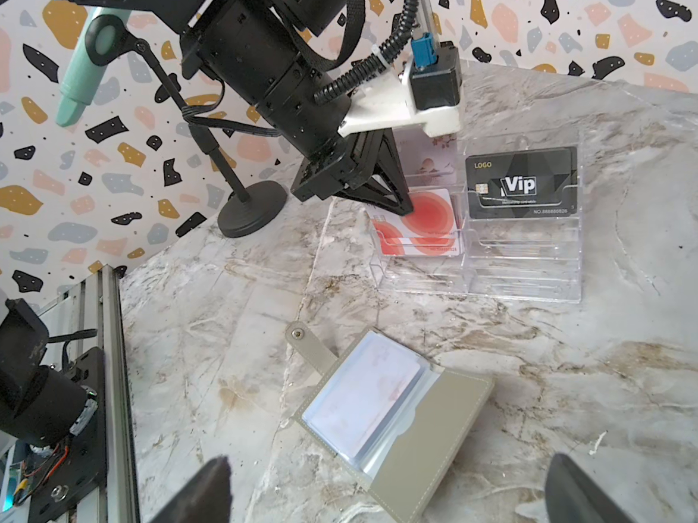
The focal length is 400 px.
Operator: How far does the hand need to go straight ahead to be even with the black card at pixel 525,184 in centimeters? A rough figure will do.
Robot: 25
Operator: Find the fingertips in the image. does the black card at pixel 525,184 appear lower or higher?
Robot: higher
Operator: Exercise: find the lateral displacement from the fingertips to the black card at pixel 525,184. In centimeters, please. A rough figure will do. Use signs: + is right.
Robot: +11
